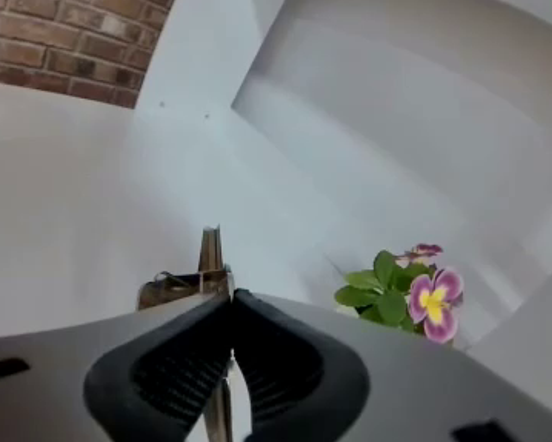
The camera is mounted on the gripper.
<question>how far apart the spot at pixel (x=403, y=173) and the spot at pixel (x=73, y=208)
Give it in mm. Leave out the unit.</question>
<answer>495</answer>
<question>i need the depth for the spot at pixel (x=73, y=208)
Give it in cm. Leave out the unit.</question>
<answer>18.3</answer>
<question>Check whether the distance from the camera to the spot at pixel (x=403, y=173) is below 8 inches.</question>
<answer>No</answer>
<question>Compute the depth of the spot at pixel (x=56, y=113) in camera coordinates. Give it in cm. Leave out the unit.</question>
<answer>25.1</answer>
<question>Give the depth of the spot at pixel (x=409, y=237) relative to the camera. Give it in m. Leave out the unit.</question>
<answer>0.406</answer>
